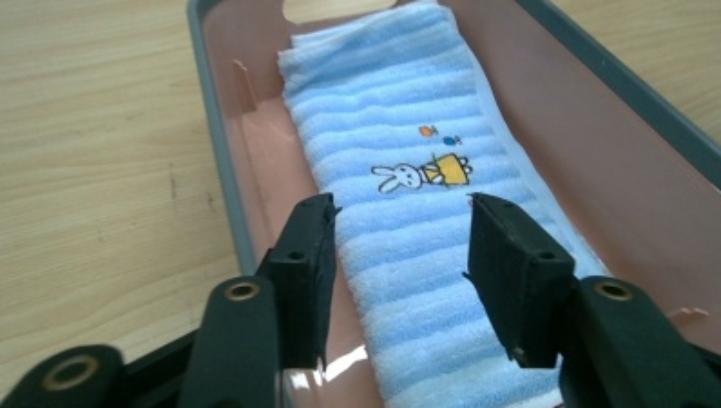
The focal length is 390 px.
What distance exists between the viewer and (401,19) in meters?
0.26

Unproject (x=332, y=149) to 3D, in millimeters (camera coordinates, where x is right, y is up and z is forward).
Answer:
(-17, 32, 234)

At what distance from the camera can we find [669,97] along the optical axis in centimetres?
31.7

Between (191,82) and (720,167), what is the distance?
12.71 inches

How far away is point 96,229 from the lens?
0.23 m

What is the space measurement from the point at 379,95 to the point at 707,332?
21.4cm

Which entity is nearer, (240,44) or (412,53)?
(240,44)

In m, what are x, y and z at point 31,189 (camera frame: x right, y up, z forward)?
(-0.204, 0.009, 0.243)

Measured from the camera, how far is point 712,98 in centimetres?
31.8

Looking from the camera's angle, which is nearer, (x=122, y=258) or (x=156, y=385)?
(x=156, y=385)

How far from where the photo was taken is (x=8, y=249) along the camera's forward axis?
0.723 feet

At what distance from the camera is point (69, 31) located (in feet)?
1.10

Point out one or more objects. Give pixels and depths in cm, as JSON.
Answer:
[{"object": "blue striped towel", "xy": [413, 211], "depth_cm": 21.5}, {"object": "bench", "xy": [76, 167], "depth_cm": 25.4}, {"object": "pink basket", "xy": [216, 140], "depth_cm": 15.2}]

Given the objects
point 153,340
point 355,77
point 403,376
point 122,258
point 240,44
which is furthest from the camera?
point 355,77

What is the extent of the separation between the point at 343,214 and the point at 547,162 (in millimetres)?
136

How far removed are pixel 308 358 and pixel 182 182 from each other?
20.4 cm

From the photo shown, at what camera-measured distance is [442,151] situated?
24.2 centimetres

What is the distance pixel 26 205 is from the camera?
23.7 centimetres
